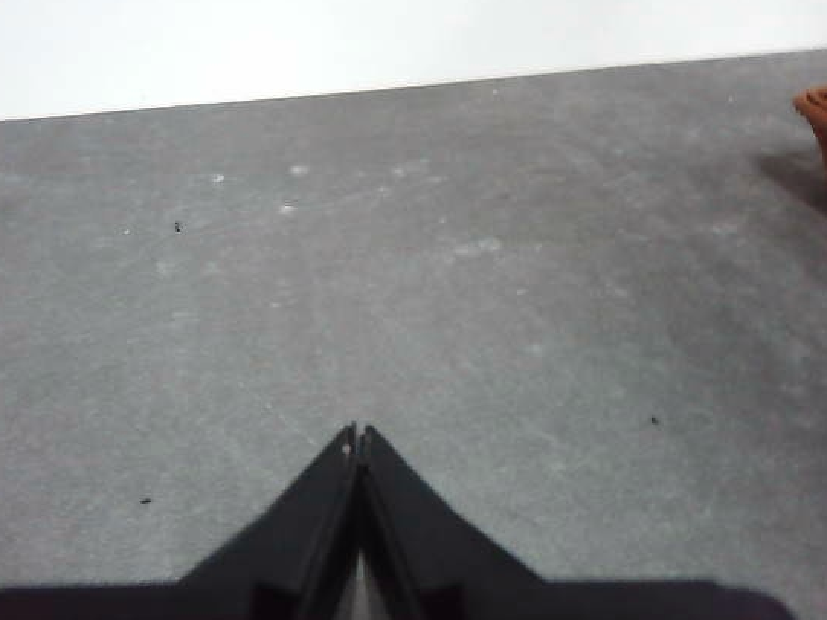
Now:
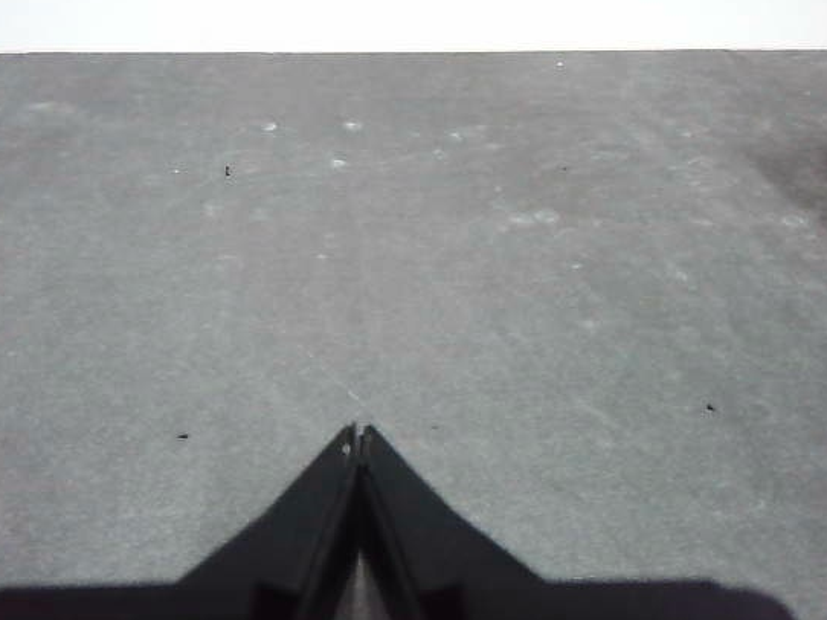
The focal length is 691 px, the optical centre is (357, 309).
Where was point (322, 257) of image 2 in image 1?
[275, 305]
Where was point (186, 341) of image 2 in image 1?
[145, 403]
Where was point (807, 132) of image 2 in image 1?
[733, 139]
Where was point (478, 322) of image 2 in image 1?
[430, 357]
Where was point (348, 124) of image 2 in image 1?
[294, 169]
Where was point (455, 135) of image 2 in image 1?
[398, 171]
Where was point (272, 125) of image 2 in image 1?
[220, 177]
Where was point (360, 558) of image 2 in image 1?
on the gripper
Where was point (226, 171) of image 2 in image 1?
[176, 227]
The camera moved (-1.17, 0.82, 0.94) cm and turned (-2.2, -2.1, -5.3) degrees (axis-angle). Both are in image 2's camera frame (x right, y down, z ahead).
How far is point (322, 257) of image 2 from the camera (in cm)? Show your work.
Match in image 1: (275, 305)
Lens distortion: small
With the camera's turn undone = (275, 305) rotated by (2.2, 2.1, 5.3) degrees = (302, 272)
Disparity in x = 302 − 322 = -20 px
Pixels from centre = 302 − 357 = -55 px
Depth = (focal length × move right − pixels from centre × move ahead) ÷ disparity = (691 × (-1.17) − (-55) × 0.94) ÷ (-20) = (-808.47 − (-51.7)) ÷ (-20) = -756.77 ÷ (-20) = 37.8 cm
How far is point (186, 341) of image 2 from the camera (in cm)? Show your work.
Match in image 1: (145, 403)
Lens distortion: small
With the camera's turn undone = (145, 403) rotated by (2.2, 2.1, 5.3) degrees = (167, 357)
Disparity in x = 167 − 186 = -19 px
Pixels from centre = 167 − 357 = -190 px
Depth = (focal length × move right − pixels from centre × move ahead) ÷ disparity = (691 × (-1.17) − (-190) × 0.94) ÷ (-19) = (-808.47 − (-178.6)) ÷ (-19) = -629.87 ÷ (-19) = 33.2 cm
